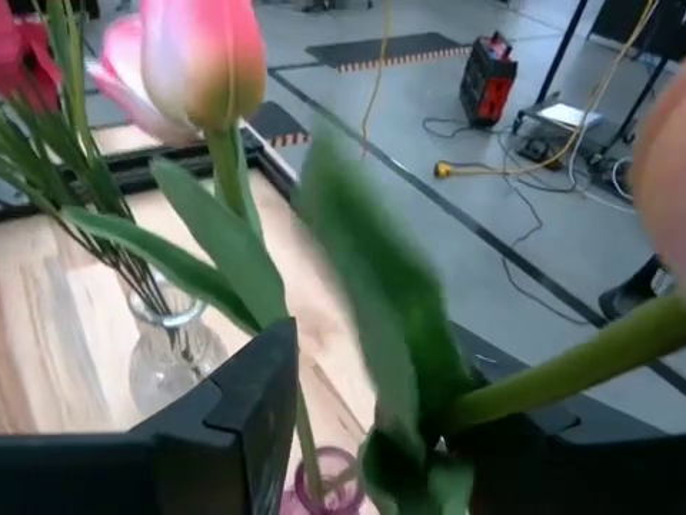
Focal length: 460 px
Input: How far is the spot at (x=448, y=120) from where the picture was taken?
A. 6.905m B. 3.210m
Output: B
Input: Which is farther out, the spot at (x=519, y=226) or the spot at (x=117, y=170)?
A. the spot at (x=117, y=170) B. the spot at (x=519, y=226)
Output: B
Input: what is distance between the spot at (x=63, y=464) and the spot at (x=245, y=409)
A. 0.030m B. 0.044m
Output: A
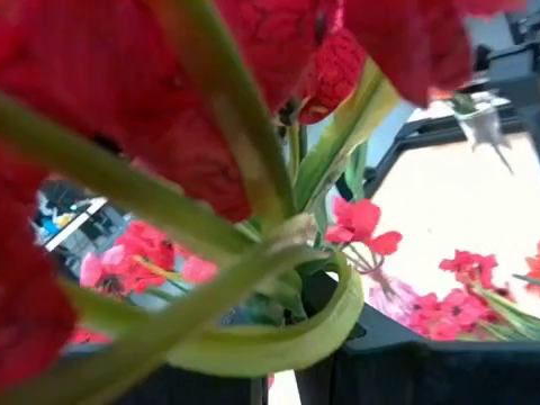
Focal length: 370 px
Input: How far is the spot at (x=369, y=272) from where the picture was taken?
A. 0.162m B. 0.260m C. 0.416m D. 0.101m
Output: C
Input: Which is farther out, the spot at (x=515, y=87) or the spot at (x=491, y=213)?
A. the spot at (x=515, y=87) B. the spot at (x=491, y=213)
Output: B
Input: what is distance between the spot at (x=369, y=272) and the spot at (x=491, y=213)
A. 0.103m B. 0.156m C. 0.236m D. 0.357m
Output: C
